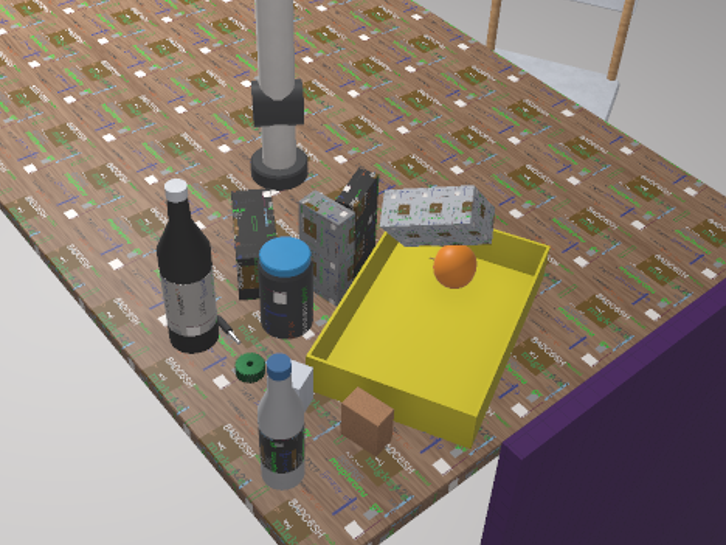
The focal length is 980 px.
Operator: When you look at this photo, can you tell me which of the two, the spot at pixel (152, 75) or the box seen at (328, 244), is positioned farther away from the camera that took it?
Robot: spot at pixel (152, 75)
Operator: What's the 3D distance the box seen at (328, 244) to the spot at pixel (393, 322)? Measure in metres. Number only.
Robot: 0.17
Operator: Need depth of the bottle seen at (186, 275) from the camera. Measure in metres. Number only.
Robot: 1.40
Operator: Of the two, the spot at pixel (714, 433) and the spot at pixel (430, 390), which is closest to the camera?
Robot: spot at pixel (714, 433)
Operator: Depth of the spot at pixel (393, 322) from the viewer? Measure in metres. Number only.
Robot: 1.57
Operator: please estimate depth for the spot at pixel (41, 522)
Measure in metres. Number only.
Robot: 2.31
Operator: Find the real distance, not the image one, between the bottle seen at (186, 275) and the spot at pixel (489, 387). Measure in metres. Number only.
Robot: 0.46
